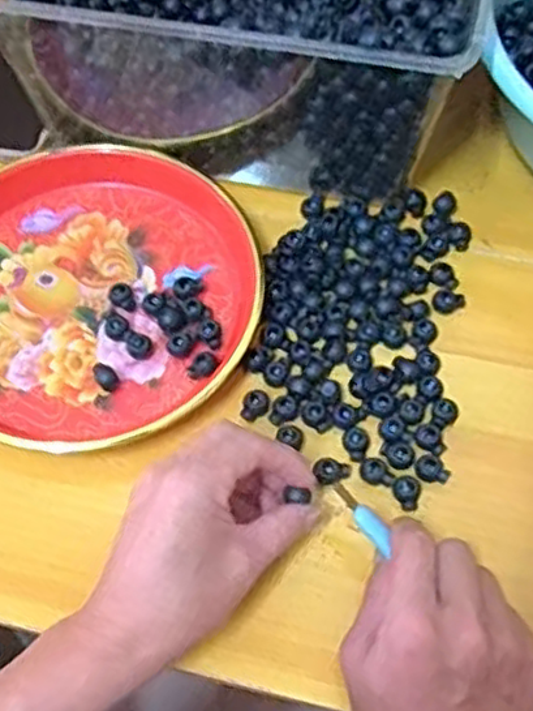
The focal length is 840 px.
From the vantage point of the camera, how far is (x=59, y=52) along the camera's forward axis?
1.629 ft

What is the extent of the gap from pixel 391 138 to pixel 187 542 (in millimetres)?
268

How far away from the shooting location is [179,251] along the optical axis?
544 mm

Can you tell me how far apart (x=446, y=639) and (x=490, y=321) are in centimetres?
21.7

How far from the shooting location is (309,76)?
46.4cm

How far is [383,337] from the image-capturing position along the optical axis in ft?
1.681

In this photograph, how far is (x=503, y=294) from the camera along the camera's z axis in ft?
1.734

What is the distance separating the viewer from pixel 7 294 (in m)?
0.530

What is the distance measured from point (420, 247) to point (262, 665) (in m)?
0.273

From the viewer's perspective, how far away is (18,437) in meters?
0.475

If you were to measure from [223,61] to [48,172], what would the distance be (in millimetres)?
158

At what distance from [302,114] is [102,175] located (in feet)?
0.501

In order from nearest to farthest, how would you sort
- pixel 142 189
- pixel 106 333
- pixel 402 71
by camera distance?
pixel 402 71 < pixel 106 333 < pixel 142 189

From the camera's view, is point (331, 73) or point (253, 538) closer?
point (253, 538)

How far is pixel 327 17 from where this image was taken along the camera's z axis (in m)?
0.460

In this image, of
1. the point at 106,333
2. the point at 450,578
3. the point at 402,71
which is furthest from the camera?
the point at 106,333

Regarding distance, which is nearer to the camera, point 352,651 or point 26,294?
point 352,651

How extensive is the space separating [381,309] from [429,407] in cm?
6.9

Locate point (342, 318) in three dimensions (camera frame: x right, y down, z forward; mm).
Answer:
(46, -22, 516)

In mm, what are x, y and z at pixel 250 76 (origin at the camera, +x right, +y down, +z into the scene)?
(-9, -157, 476)

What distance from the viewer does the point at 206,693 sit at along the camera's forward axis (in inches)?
33.22

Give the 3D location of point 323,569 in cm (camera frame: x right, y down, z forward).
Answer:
(3.1, 11.7, 45.6)

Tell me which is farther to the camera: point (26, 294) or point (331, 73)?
point (26, 294)
